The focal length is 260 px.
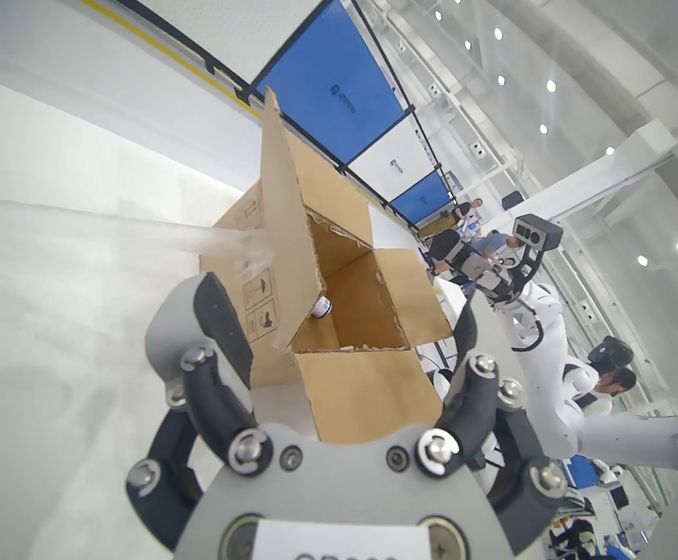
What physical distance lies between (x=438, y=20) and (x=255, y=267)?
26.623 feet

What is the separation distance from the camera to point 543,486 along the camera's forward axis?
57mm

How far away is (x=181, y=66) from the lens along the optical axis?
5.310 feet

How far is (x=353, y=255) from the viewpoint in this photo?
0.564 metres

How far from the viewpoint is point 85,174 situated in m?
0.309

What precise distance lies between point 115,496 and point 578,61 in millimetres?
6778

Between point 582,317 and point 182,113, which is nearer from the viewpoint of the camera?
point 182,113

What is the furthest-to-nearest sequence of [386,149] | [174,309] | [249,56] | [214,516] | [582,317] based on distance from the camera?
[582,317], [386,149], [249,56], [174,309], [214,516]

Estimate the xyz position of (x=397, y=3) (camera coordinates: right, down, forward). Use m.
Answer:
(1.134, -6.236, 5.261)

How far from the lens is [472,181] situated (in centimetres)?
605.2

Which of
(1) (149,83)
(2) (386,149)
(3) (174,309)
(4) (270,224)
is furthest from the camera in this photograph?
(2) (386,149)

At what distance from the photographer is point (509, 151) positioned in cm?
584.4

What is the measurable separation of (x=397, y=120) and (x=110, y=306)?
3361 mm

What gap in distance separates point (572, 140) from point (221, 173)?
22.057ft

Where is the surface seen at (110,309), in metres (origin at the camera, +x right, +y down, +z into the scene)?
(-0.263, 0.033, 0.270)

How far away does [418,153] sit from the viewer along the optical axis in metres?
3.520

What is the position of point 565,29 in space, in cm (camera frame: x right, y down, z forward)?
(368.9, -421.3, 364.1)

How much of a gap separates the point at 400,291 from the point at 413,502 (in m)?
0.504

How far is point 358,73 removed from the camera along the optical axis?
2276mm

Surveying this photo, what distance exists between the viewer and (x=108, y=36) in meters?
1.206

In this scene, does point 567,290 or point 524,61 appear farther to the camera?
point 567,290

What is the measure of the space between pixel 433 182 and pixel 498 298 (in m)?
4.300
